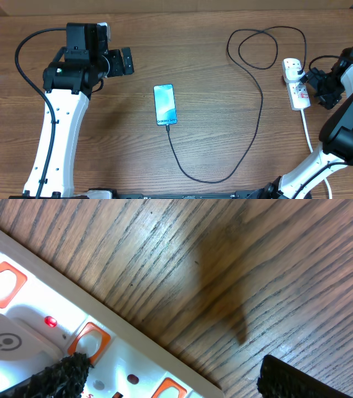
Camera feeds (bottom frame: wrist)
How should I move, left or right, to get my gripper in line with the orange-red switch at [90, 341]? My answer: left.
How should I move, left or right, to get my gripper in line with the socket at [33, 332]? My answer: left.
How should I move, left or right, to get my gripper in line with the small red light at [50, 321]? My answer: left.
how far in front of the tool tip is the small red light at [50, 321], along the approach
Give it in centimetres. 0.9 centimetres ahead.
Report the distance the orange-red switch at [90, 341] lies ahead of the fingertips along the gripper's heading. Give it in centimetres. 0.7 centimetres in the pointing direction.
